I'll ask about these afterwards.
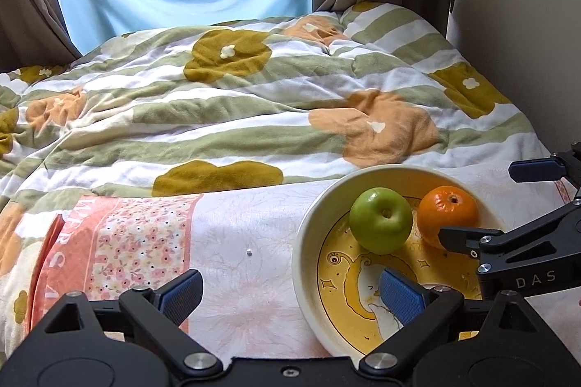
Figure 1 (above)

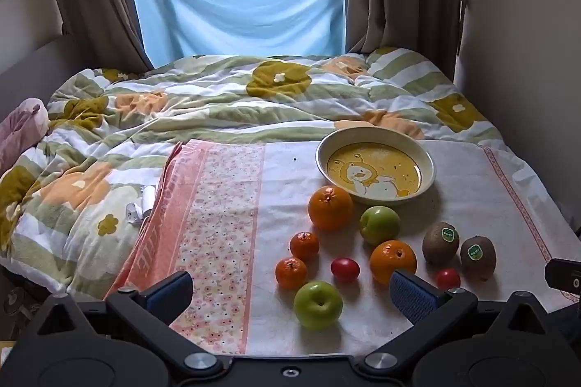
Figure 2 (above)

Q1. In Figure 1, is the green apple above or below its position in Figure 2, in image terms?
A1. Above.

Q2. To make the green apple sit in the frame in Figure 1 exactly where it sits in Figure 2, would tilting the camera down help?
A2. No.

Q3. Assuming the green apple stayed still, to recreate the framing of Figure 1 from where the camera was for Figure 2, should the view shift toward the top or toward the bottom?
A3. Toward the bottom.

